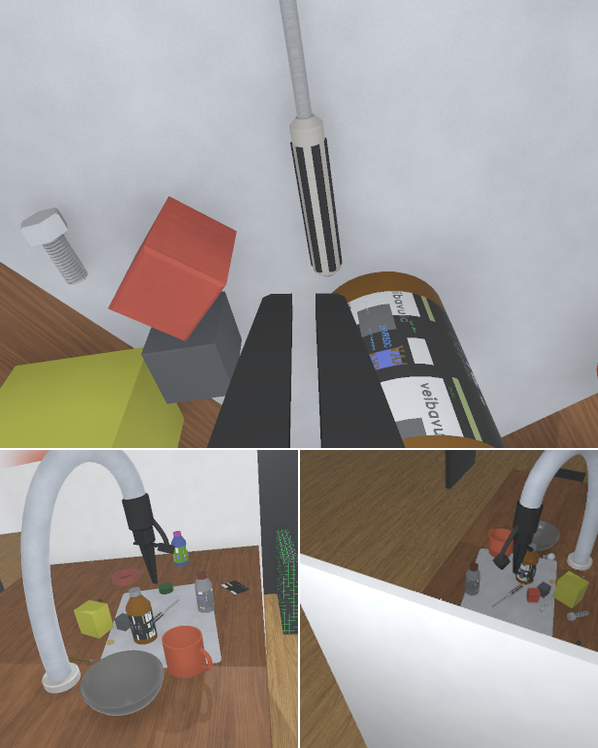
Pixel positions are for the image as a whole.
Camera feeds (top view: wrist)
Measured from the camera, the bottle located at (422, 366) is 0.17 metres away.
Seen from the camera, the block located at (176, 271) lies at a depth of 0.17 metres.
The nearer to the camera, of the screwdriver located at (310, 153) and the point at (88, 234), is the screwdriver located at (310, 153).
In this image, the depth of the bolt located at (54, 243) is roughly 0.19 metres.
